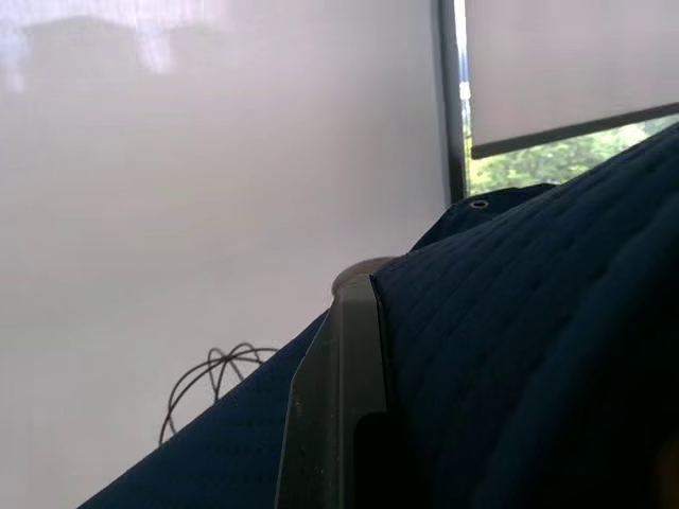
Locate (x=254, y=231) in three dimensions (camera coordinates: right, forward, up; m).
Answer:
(-0.143, 0.701, 0.041)

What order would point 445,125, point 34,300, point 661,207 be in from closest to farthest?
point 661,207 → point 34,300 → point 445,125

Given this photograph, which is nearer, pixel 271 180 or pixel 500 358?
pixel 500 358

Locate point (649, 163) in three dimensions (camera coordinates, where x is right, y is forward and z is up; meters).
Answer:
(0.055, 0.073, 0.016)

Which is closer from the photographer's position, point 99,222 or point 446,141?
point 99,222

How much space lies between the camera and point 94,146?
22.09 inches

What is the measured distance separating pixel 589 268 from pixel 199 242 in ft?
2.099

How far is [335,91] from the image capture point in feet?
2.406

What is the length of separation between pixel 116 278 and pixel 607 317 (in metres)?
0.647

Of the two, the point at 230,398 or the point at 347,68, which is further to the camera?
the point at 347,68

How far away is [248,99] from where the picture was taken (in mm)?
660

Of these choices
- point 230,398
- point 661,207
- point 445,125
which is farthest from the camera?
point 445,125

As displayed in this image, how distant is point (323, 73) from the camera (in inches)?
28.18

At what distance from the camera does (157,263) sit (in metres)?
0.627

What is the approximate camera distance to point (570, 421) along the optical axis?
67 mm

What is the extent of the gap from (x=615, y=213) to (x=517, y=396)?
0.121 ft

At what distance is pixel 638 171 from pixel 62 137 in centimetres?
64.0

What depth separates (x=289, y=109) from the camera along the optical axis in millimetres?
698

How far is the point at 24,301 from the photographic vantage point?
0.549 metres

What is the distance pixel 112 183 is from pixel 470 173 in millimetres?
742

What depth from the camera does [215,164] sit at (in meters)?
0.650

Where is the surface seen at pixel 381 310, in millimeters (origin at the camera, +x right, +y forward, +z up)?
(9, 92, -12)
